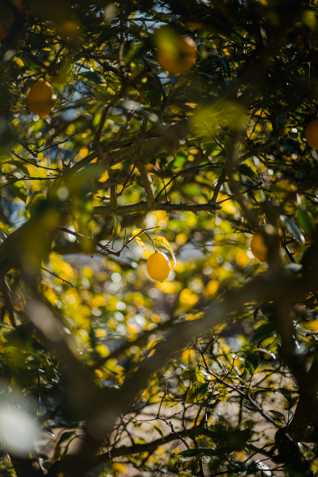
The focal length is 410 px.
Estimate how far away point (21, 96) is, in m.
1.17
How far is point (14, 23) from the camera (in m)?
0.87
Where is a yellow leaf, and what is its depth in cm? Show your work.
Location: (167, 246)
Endpoints: (159, 236), (176, 264)
Apparent size = √((176 - 159)² + (264 - 236)²) = 33 px
Real size ≈ 7.4 cm
Distance = focal length × real size / apparent size = 410 × 7.4 / 33 = 91.9 cm
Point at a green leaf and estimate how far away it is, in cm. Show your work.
Location: (197, 452)
Endpoints: (177, 454), (217, 452)
Apparent size = √((217 - 177)² + (454 - 452)²) = 40 px
Real size ≈ 8.2 cm
Distance = focal length × real size / apparent size = 410 × 8.2 / 40 = 84.0 cm
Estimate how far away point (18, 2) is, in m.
0.83
